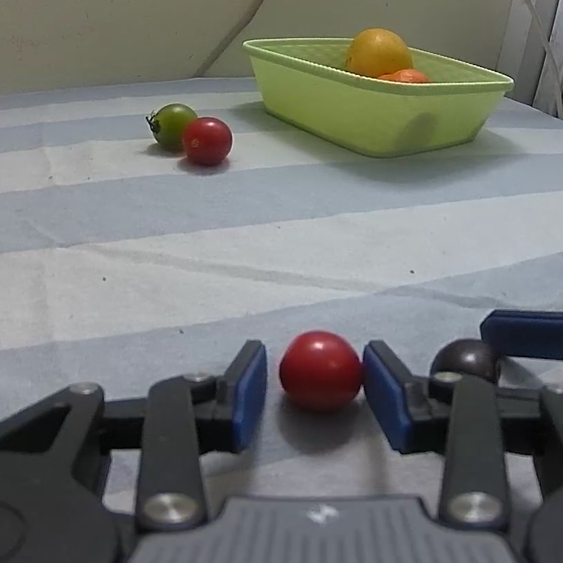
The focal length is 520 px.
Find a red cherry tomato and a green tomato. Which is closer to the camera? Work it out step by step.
Red cherry tomato: pixel (319, 370), depth ≈ 14.5 cm
Green tomato: pixel (174, 124), depth ≈ 29.4 cm
Compare the depths: 14.5 < 29.4
Closer: red cherry tomato
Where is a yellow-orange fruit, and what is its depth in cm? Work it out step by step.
Position in the image: (378, 53)
Edges: (348, 47), (412, 60)
Span in pixels = √((412 - 348)² + (60 - 47)²) = 65 px
Actual span ≈ 5.6 cm
Depth = focal length · actual span / span in pixels = 520 · 5.6 / 65 = 44.8 cm
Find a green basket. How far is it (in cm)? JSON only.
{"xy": [378, 98], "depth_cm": 29.8}
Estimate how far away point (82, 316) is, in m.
0.174
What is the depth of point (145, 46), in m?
0.462
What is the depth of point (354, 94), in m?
0.305
